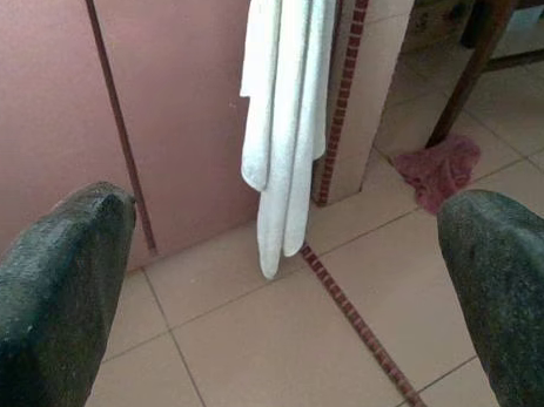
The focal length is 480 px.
Estimate, in the real 3D scene, the distance from the red rag near (438,167) to pixel (458,218).
approx. 1096 millimetres
distance from camera to the red rag near (438,167)?
approx. 1127 millimetres
How far does pixel (257,77) lie from the point of view of this shot?
approx. 561 millimetres
Could you estimate how far pixel (80,386) is from the camera?
approx. 71 millimetres
I want the one farther from the camera, pixel (458,218) or pixel (109,18).
pixel (109,18)
